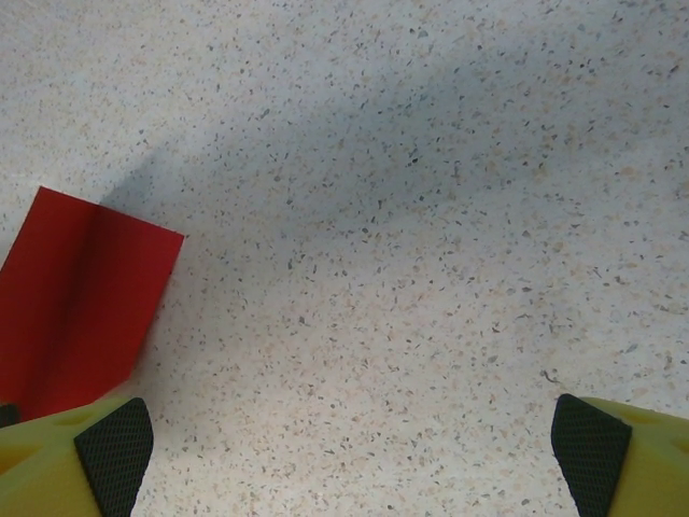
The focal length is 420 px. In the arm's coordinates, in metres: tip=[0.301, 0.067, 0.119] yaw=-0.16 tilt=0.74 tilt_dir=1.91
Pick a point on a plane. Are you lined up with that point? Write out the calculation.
Plane: at (75, 312)
Spot straight below the gripper: (450, 376)
Error right in the picture ~ -0.244 m
Error up in the picture ~ 0.037 m
Picture right, in the arm's axes = (cos(yaw), sin(yaw)) = (cos(-0.16), sin(-0.16)) = (0.987, -0.159)
Picture up, in the arm's axes = (-sin(yaw), cos(yaw)) = (0.159, 0.987)
Move = error right * picture right + error up * picture up = -0.244 * (0.987, -0.159) + 0.037 * (0.159, 0.987) = (-0.235, 0.075) m
Goal = tip + move = (0.301, 0.067) + (-0.235, 0.075) = (0.066, 0.142) m
Distance to move = sqrt((-0.235)**2 + 0.075**2) = 0.247 m
Lined up (within 0.02 m)? 0.247 >= 0.02, so no
